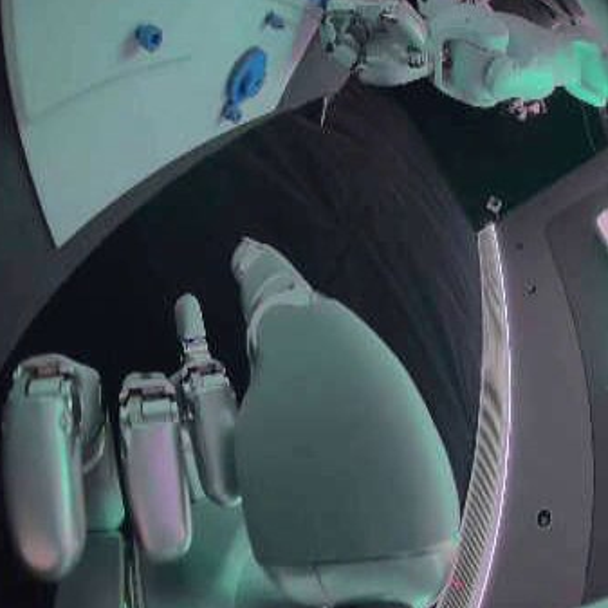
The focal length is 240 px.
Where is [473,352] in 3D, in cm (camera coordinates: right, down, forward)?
(137.7, 25.8, 172.7)

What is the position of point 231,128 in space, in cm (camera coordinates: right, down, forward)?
(-9.9, -21.6, 33.0)

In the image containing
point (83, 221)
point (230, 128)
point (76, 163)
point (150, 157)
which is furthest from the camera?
point (230, 128)

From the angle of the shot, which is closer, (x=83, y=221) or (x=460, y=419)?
(x=83, y=221)

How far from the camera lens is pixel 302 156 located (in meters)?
1.167

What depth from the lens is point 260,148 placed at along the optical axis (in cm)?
102.4

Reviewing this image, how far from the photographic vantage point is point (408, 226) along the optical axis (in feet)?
5.081

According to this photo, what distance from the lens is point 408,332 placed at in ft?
4.133

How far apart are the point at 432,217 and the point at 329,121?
3.252ft

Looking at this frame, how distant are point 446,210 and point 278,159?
175.6cm

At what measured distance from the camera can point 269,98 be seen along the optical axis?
1.191ft

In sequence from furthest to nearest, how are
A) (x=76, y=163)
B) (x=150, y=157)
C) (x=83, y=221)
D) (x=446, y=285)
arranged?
1. (x=446, y=285)
2. (x=150, y=157)
3. (x=83, y=221)
4. (x=76, y=163)

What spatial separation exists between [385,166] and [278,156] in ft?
2.955

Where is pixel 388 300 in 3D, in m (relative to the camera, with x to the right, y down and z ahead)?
(0.432, -0.022, 1.226)

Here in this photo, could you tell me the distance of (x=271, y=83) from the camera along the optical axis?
0.331m

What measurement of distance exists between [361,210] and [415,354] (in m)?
0.675

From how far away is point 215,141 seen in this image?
12.35 inches

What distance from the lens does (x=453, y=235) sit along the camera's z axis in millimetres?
2010

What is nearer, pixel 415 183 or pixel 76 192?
pixel 76 192

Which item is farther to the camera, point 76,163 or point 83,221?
point 83,221

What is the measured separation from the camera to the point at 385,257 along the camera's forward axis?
130.2cm

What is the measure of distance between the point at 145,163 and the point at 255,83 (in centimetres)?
15.2

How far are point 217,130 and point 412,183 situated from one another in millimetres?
1872
